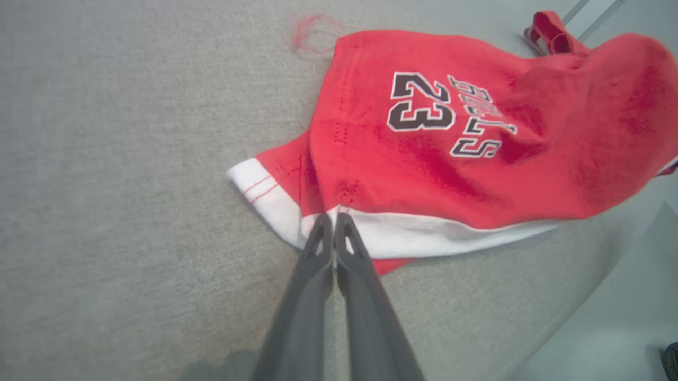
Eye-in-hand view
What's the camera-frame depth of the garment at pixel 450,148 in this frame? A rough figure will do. I'd estimate 13 centimeters.
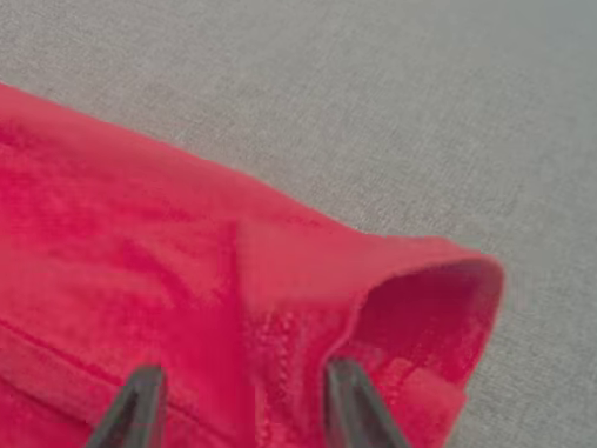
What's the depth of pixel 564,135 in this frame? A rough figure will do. I'd estimate 23 centimeters.
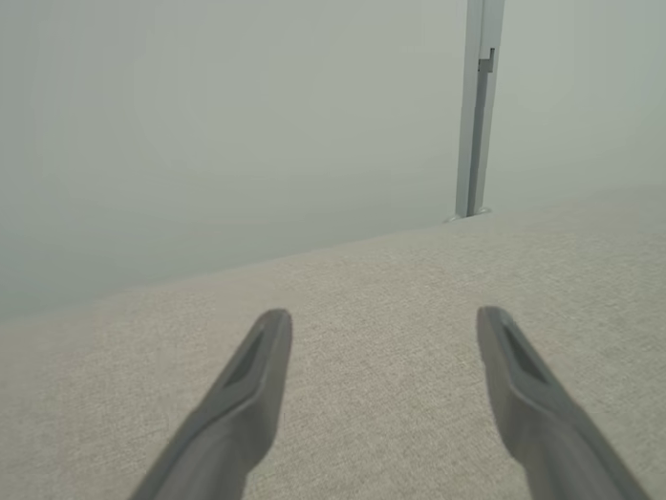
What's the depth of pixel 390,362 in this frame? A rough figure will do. I'd estimate 23 centimeters.
